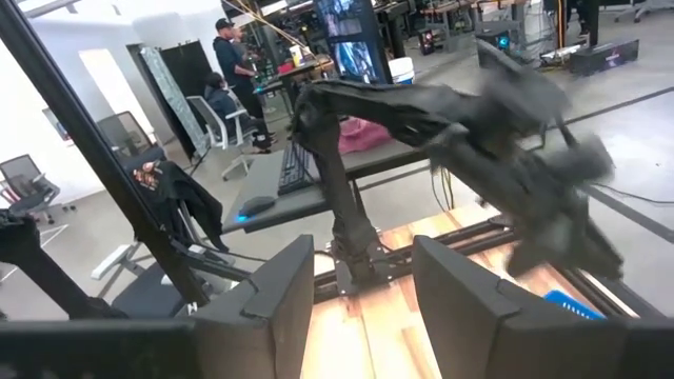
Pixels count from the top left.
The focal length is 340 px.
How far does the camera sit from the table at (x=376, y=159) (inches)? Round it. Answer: around 40 inches
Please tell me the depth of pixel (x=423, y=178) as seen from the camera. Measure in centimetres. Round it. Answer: around 290 centimetres
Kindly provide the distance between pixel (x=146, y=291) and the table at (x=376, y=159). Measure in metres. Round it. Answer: around 1.48 metres
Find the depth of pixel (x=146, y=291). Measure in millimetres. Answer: around 1775 millimetres
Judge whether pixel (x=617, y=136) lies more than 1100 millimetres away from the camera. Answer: yes
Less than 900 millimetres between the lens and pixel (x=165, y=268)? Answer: yes
